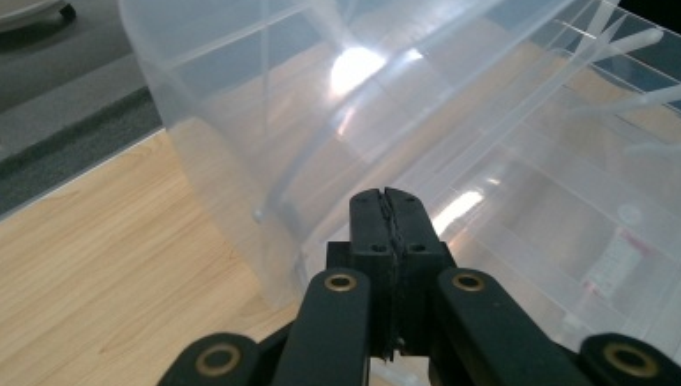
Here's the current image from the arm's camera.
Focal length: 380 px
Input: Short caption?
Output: Black gripper over a clear plastic bin
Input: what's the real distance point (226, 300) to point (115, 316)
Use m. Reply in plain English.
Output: Taking depth into account, point (226, 300) and point (115, 316) are 0.094m apart.
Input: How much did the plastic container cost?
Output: Can't tell from the photo.
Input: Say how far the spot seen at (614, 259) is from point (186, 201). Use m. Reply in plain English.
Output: Point (186, 201) lies at a distance from the spot seen at (614, 259) of about 0.428m.
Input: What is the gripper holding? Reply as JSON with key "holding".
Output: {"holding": null}
